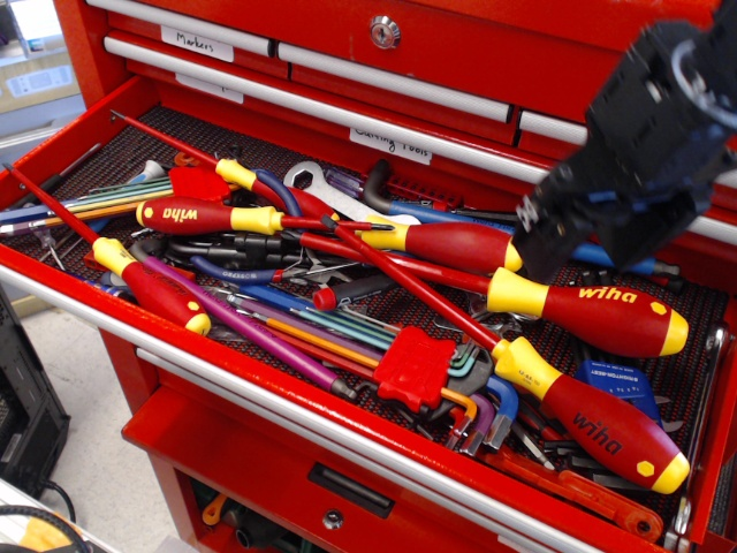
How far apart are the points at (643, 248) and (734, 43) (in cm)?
11.9
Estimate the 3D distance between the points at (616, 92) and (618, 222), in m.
0.08
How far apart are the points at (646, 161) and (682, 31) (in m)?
0.05
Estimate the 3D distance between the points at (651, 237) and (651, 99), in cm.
8.3
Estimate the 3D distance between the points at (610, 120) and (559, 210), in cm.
4.3
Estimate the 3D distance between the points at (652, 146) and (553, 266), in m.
0.07
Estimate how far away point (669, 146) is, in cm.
26.3
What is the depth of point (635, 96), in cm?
27.4
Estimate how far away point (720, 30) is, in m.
0.24
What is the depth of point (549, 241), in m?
0.29
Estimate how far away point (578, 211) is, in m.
0.28
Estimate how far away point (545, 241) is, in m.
0.30
